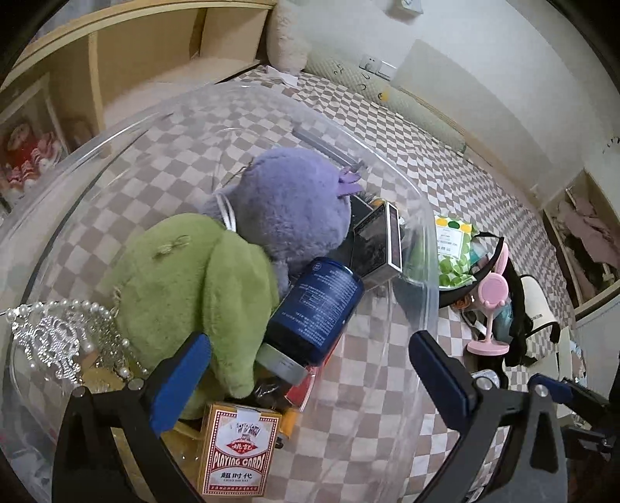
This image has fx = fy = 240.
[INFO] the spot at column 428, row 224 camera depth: 210 millimetres
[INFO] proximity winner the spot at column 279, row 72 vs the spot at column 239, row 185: the spot at column 239, row 185
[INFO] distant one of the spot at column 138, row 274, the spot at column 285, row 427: the spot at column 285, row 427
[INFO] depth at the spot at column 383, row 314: 371 millimetres
